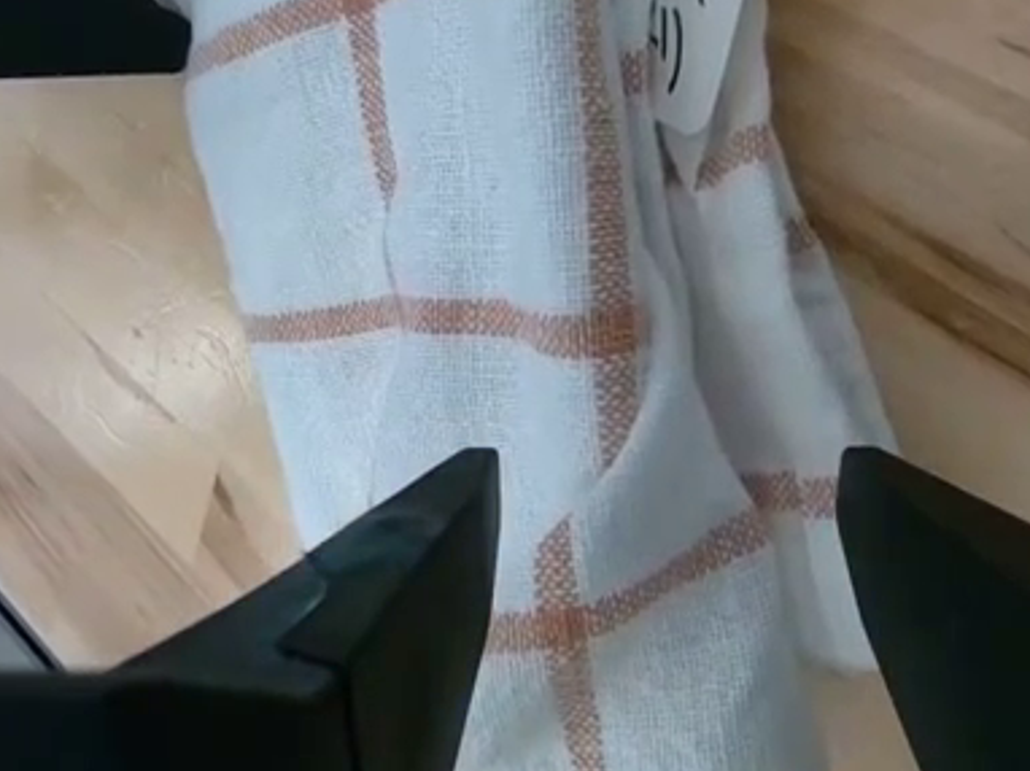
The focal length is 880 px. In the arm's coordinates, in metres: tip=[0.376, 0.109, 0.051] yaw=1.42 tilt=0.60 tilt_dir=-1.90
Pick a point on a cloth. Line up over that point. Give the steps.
Cloth: at (670, 594)
Going straight down, the gripper lands at: (788, 408)
Error right in the picture ≈ -0.009 m
Error up in the picture ≈ -0.025 m
Picture right, in the arm's axes = (cos(yaw), sin(yaw)) = (cos(1.42), sin(1.42)) = (0.150, 0.989)
Picture up, in the arm's axes = (-sin(yaw), cos(yaw)) = (-0.989, 0.150)
Move = error right * picture right + error up * picture up = -0.009 * (0.150, 0.989) + (-0.025) * (-0.989, 0.150) = (0.023, -0.013) m
New position = tip + move = (0.376, 0.109) + (0.023, -0.013) = (0.399, 0.096) m
Distance to move = sqrt(0.023^2 + (-0.013)^2) = 0.026 m
Lined up before moving (within 0.02 m)? 0.026 >= 0.02, so no
